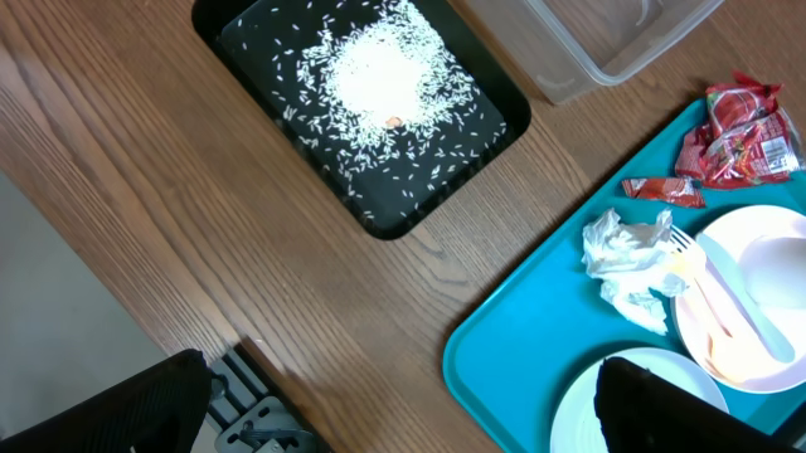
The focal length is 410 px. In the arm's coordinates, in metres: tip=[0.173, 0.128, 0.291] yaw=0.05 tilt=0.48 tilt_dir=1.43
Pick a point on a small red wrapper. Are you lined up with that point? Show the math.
Small red wrapper: pixel (673, 190)
Spot straight below the gripper: (372, 267)
Gap right in the image ≈ 0.287 m
Gap up in the image ≈ 0.076 m
Image right, in the arm's axes = (cos(yaw), sin(yaw)) = (cos(0.05), sin(0.05)) = (0.999, 0.050)
Image up, in the arm's axes = (-sin(yaw), cos(yaw)) = (-0.050, 0.999)
Move = gap right × image right + gap up × image up = 0.287 × (0.999, 0.050) + 0.076 × (-0.050, 0.999) = (0.283, 0.090) m
Target = tip + move = (0.173, 0.128) + (0.283, 0.090) = (0.456, 0.218) m
Length of the move = √(0.283² + 0.090²) = 0.297 m
Lined up (within 0.02 m)? 0.297 ≥ 0.02, so no
